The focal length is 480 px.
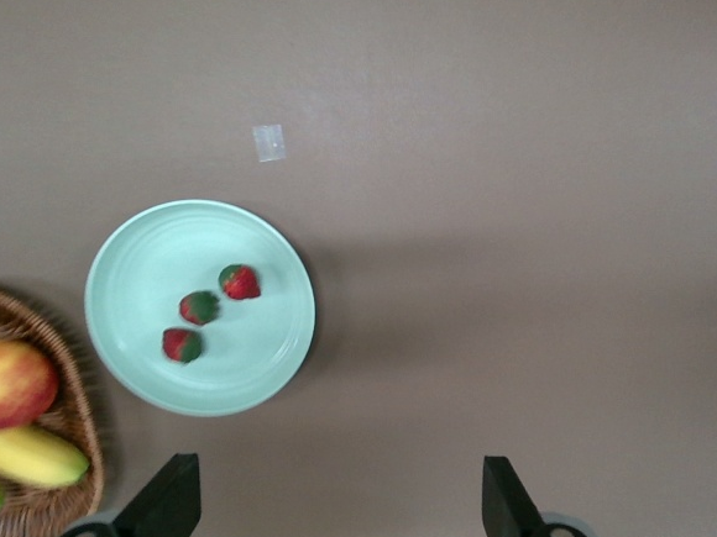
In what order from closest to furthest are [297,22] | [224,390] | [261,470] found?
[297,22] < [224,390] < [261,470]

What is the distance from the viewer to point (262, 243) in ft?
1.417

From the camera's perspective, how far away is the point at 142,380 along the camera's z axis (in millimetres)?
442

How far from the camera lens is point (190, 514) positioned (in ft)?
0.471

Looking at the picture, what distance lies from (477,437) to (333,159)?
314 mm

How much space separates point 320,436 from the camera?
481mm

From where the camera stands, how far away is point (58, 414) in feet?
1.483

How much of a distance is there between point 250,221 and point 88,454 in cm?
27.3

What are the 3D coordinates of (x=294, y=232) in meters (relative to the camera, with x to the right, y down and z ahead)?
(-0.058, -0.032, 0.442)

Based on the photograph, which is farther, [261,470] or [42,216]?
[261,470]

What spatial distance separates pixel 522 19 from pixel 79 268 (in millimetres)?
451

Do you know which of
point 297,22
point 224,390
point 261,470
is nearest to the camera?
point 297,22

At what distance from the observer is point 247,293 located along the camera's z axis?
1.405ft

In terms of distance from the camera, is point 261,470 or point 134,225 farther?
point 261,470

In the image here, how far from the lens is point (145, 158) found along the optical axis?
1.395 ft

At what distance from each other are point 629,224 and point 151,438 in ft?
1.683

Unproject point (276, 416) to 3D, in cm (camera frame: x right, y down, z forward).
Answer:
(-8.2, 14.8, 47.5)

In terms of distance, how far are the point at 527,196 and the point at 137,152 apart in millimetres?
351

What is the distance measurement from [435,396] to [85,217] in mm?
368

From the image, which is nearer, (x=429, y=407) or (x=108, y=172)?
(x=108, y=172)

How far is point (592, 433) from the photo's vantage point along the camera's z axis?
1.612 feet

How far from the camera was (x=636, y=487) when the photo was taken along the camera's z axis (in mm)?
505

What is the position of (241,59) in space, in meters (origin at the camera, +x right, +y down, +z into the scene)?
(-0.099, -0.177, 0.413)
